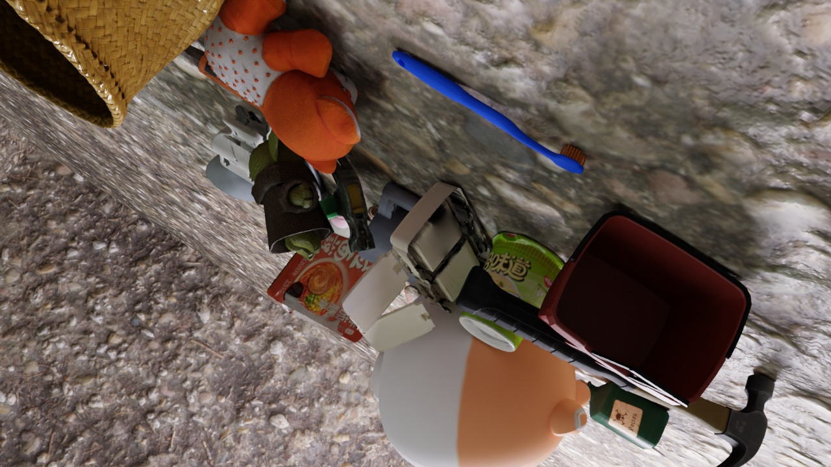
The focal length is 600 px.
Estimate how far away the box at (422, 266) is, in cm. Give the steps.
Opposite edges: (469, 202), (368, 343)
Real span: about 19.5 cm
Span in pixels = sqrt((469 - 368)^2 + (343 - 202)^2) = 173 px
Distance = focal length * real span / span in pixels = 600 * 19.5 / 173 = 67.6 cm
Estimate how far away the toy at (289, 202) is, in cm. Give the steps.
Opposite edges: (270, 132), (311, 258)
Real span: about 16.2 cm
Span in pixels = sqrt((311 - 270)^2 + (258 - 132)^2) = 133 px
Distance = focal length * real span / span in pixels = 600 * 16.2 / 133 = 73.1 cm
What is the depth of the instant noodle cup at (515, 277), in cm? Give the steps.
Opposite edges: (534, 240), (479, 340)
Real span: about 12.9 cm
Span in pixels = sqrt((534 - 479)^2 + (340 - 240)^2) = 114 px
Distance = focal length * real span / span in pixels = 600 * 12.9 / 114 = 67.9 cm
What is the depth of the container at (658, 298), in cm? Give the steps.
Opposite edges: (569, 257), (729, 357)
Real span: about 15.5 cm
Span in pixels = sqrt((729 - 569)^2 + (357 - 257)^2) = 189 px
Distance = focal length * real span / span in pixels = 600 * 15.5 / 189 = 49.2 cm
